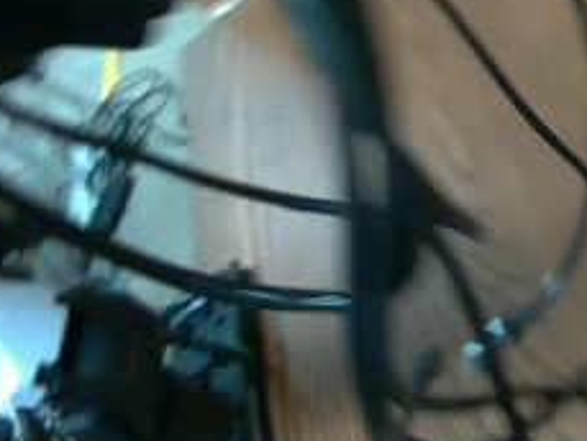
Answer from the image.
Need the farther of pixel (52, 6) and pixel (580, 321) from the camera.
pixel (580, 321)
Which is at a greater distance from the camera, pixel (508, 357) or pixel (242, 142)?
pixel (242, 142)
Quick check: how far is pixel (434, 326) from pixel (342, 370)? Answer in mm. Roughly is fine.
75mm
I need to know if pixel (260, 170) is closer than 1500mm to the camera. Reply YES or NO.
YES
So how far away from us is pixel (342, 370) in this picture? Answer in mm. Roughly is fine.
570mm
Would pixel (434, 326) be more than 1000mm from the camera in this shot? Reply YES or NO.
NO
